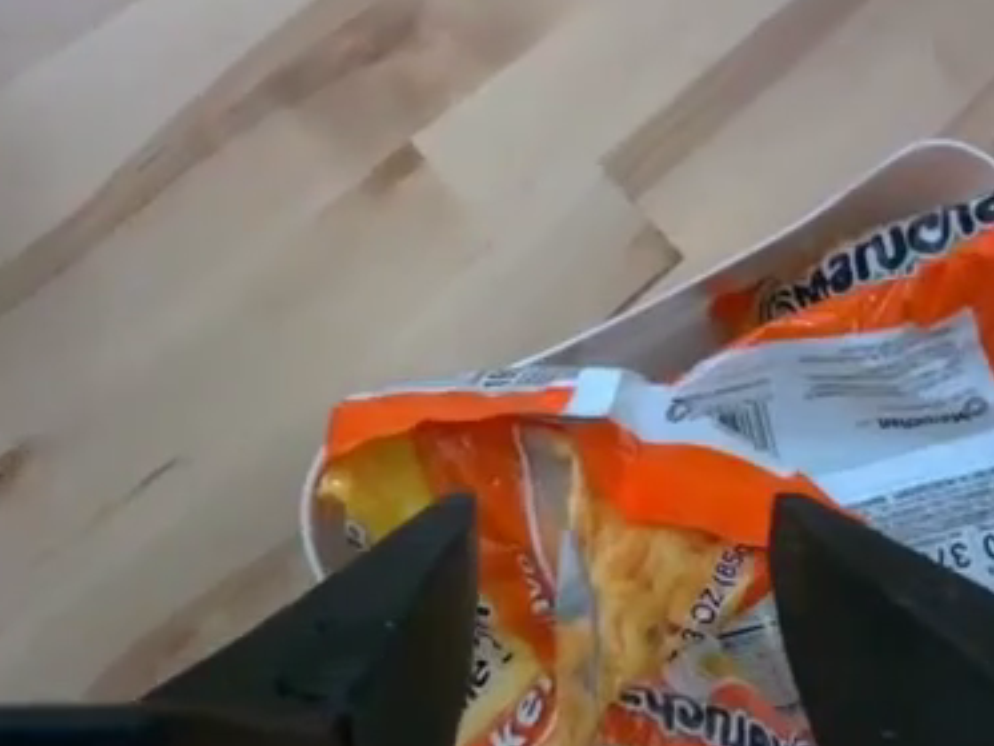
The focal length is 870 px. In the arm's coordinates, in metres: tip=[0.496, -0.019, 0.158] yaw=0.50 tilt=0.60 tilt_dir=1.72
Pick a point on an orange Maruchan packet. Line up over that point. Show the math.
Orange Maruchan packet: pixel (632, 731)
Where the gripper would land: (549, 539)
Offset right in the image ≈ 0.017 m
Offset up in the image ≈ -0.034 m
Image right, in the arm's axes = (cos(yaw), sin(yaw)) = (cos(0.50), sin(0.50)) = (0.878, 0.479)
Image up, in the arm's axes = (-sin(yaw), cos(yaw)) = (-0.479, 0.878)
Move = offset right × image right + offset up × image up = 0.017 × (0.878, 0.479) + (-0.034) × (-0.479, 0.878) = (0.031, -0.022) m
New position = tip + move = (0.496, -0.019) + (0.031, -0.022) = (0.527, -0.041) m
Distance to move = √(0.031² + (-0.022)²) = 0.038 m
Lined up before the move (within 0.02 m)? 0.038 ≥ 0.02, so no
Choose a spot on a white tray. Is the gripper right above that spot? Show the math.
White tray: pixel (656, 339)
Where the gripper would land: (549, 539)
Offset right in the image ≈ 0.058 m
Offset up in the image ≈ 0.065 m
Image right, in the arm's axes = (cos(yaw), sin(yaw)) = (cos(0.50), sin(0.50)) = (0.878, 0.479)
Image up, in the arm's axes = (-sin(yaw), cos(yaw)) = (-0.479, 0.878)
Move = offset right × image right + offset up × image up = 0.058 × (0.878, 0.479) + 0.065 × (-0.479, 0.878) = (0.020, 0.085) m
New position = tip + move = (0.496, -0.019) + (0.020, 0.085) = (0.516, 0.066) m
Distance to move = √(0.020² + 0.085²) = 0.087 m
Lined up (within 0.02 m)? 0.087 ≥ 0.02, so no
